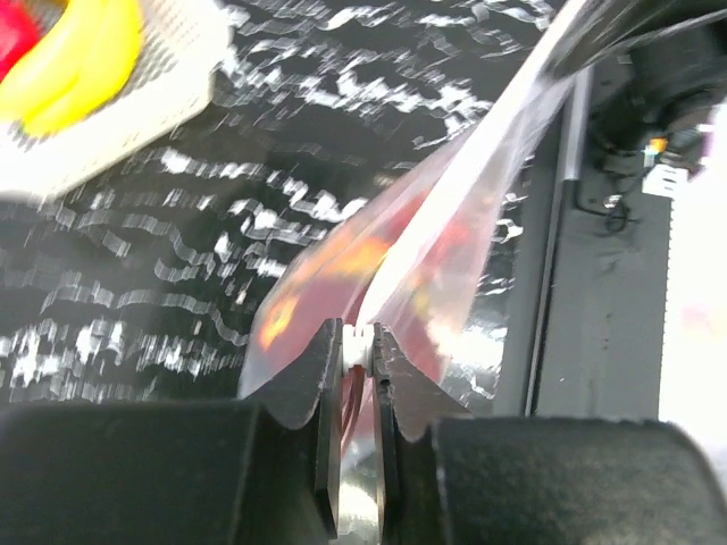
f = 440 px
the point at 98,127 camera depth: 337 millimeters
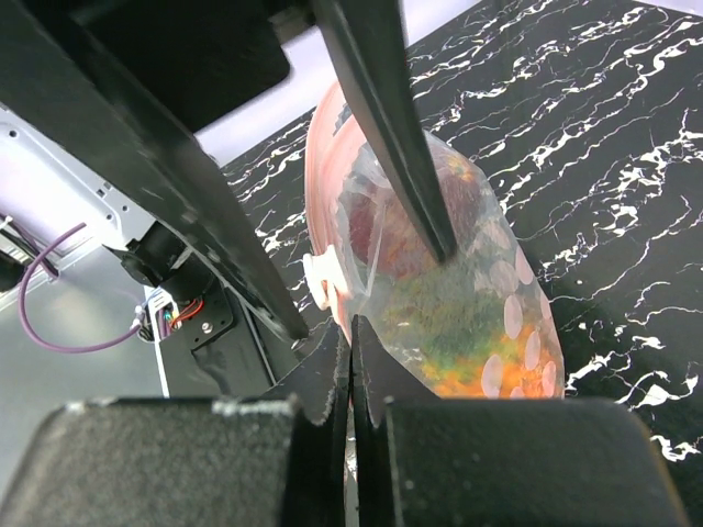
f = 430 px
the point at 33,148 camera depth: 373 millimeters
